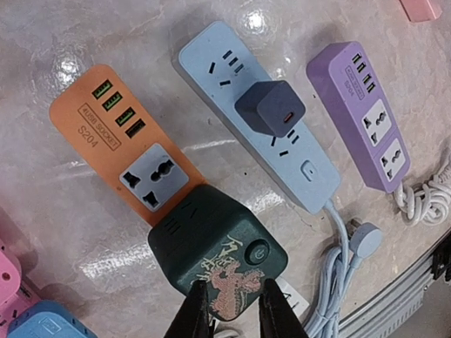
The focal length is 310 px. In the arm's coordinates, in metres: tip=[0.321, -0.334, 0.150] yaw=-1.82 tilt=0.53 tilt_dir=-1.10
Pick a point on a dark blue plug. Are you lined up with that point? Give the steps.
Dark blue plug: at (269, 108)
Where the gripper would land: (165, 200)
Gap right in the image ≈ 0.060 m
Gap up in the image ≈ 0.057 m
Image right, in the arm's axes = (cos(yaw), sin(yaw)) = (cos(-1.82), sin(-1.82)) = (-0.247, -0.969)
Image up, in the arm's axes = (-sin(yaw), cos(yaw)) = (0.969, -0.247)
Move = gap right × image right + gap up × image up = 0.060 × (-0.247, -0.969) + 0.057 × (0.969, -0.247) = (0.040, -0.072) m
New position = tip + move = (0.321, -0.334) + (0.040, -0.072) = (0.361, -0.406) m
Length of the move = √(0.040² + (-0.072)²) = 0.082 m
Lined up (within 0.02 m)? 0.082 ≥ 0.02, so no
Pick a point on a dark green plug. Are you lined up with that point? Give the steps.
Dark green plug: at (212, 247)
Where the gripper would land: (165, 200)
Gap right in the image ≈ 0.011 m
Gap up in the image ≈ -0.010 m
Image right, in the arm's axes = (cos(yaw), sin(yaw)) = (cos(-1.82), sin(-1.82)) = (-0.247, -0.969)
Image up, in the arm's axes = (-sin(yaw), cos(yaw)) = (0.969, -0.247)
Move = gap right × image right + gap up × image up = 0.011 × (-0.247, -0.969) + (-0.010) × (0.969, -0.247) = (-0.012, -0.008) m
New position = tip + move = (0.321, -0.334) + (-0.012, -0.008) = (0.309, -0.342) m
Length of the move = √((-0.012)² + (-0.008)²) = 0.014 m
Lined up (within 0.02 m)? 0.014 < 0.02, so yes
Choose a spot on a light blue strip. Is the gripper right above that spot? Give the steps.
Light blue strip: at (299, 165)
Where the gripper would land: (165, 200)
Gap right in the image ≈ 0.107 m
Gap up in the image ≈ 0.012 m
Image right, in the arm's axes = (cos(yaw), sin(yaw)) = (cos(-1.82), sin(-1.82)) = (-0.247, -0.969)
Image up, in the arm's axes = (-sin(yaw), cos(yaw)) = (0.969, -0.247)
Move = gap right × image right + gap up × image up = 0.107 × (-0.247, -0.969) + 0.012 × (0.969, -0.247) = (-0.015, -0.107) m
New position = tip + move = (0.321, -0.334) + (-0.015, -0.107) = (0.306, -0.441) m
Length of the move = √((-0.015)² + (-0.107)²) = 0.108 m
Lined up (within 0.02 m)? 0.108 ≥ 0.02, so no
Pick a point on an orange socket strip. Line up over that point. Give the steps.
Orange socket strip: at (117, 138)
Where the gripper would land: (165, 200)
Gap right in the image ≈ -0.028 m
Gap up in the image ≈ 0.041 m
Image right, in the arm's axes = (cos(yaw), sin(yaw)) = (cos(-1.82), sin(-1.82)) = (-0.247, -0.969)
Image up, in the arm's axes = (-sin(yaw), cos(yaw)) = (0.969, -0.247)
Move = gap right × image right + gap up × image up = -0.028 × (-0.247, -0.969) + 0.041 × (0.969, -0.247) = (0.047, 0.017) m
New position = tip + move = (0.321, -0.334) + (0.047, 0.017) = (0.368, -0.317) m
Length of the move = √(0.047² + 0.017²) = 0.050 m
Already lined up (within 0.02 m)? 0.050 ≥ 0.02, so no
